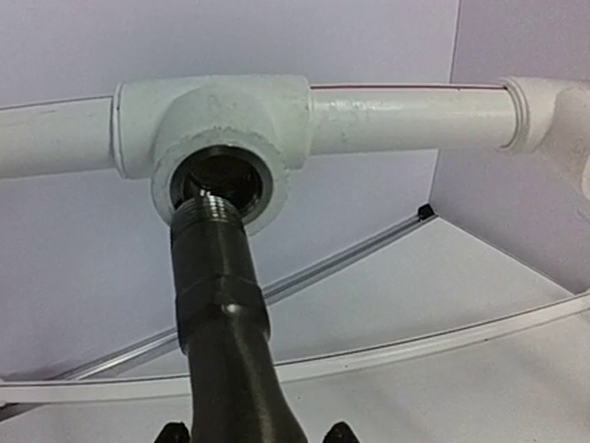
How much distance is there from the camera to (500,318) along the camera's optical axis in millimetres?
605

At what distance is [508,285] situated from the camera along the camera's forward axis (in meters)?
0.691

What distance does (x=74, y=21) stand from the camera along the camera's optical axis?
1.212 ft

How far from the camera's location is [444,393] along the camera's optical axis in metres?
0.516

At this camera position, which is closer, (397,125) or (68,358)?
(397,125)

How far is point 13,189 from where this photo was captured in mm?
399

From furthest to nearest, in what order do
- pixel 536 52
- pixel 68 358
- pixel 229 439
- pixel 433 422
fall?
pixel 536 52 → pixel 68 358 → pixel 433 422 → pixel 229 439

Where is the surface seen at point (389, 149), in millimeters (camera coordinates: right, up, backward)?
(34, 25, -165)

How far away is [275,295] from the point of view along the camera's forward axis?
666 mm

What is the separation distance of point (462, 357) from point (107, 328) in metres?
0.449

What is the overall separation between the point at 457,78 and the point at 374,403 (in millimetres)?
553

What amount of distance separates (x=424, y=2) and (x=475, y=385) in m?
0.547

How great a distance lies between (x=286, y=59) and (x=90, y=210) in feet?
0.939

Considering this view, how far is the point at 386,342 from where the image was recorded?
1.936ft

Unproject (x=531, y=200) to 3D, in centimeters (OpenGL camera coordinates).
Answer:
(39.7, 3.1, -72.9)

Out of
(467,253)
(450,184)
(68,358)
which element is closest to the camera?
(68,358)

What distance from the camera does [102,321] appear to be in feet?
1.766

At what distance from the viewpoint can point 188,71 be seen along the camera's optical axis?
469mm

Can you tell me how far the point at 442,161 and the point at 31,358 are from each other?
29.49 inches

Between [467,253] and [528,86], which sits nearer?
[528,86]

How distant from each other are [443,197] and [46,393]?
2.436ft

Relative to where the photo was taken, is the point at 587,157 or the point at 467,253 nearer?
the point at 587,157

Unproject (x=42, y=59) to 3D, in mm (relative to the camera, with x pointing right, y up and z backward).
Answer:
(-227, 146, -366)
